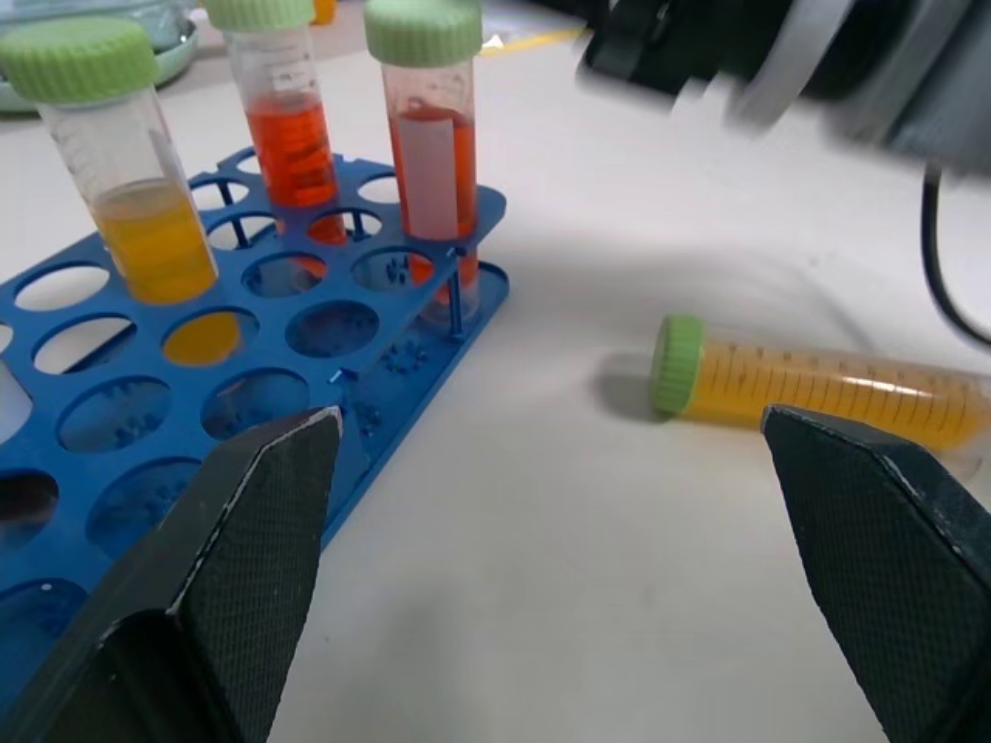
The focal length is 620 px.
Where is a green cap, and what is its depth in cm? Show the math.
Location: (411, 31)
Opposite edges: (366, 34), (482, 34)
Size in pixels = 482 - 366 = 116 px
Physical size ≈ 3.4 cm
Distance from the camera = focal length * physical size / size in pixels = 620 * 3.4 / 116 = 18.2 cm
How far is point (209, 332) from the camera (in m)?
0.20
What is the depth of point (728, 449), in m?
0.21
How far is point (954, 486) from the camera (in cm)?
6.9
